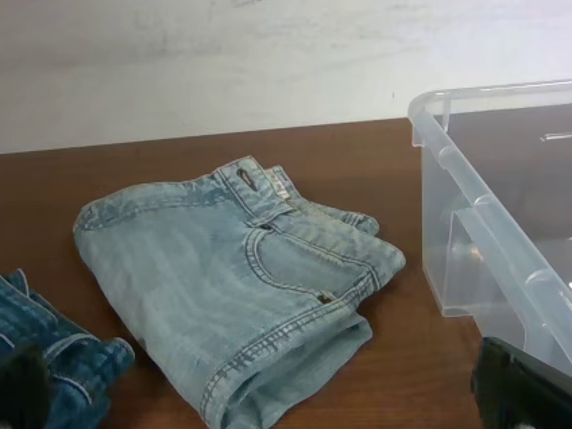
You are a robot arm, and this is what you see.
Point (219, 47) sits 56cm from the camera.
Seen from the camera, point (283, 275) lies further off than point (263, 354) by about 9cm.
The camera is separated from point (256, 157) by 55cm.
